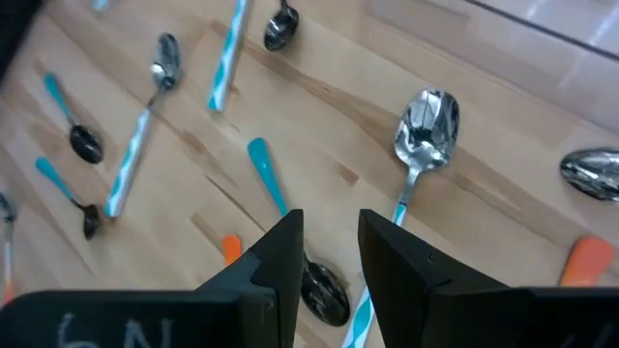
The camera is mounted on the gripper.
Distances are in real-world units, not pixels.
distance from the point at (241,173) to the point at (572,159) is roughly 247 millimeters
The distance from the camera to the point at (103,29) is 390 millimeters.
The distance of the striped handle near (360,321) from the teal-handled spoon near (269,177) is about 135 millimeters.
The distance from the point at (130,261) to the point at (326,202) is 227 millimeters.
